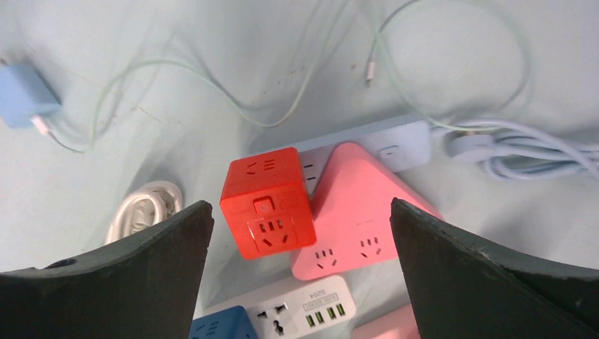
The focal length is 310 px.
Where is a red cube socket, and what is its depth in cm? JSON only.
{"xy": [265, 199], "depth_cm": 20.7}
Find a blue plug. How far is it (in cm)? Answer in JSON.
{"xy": [225, 324], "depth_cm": 26.1}
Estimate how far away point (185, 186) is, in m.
0.303
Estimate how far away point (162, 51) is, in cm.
28.3
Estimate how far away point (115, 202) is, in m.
0.306
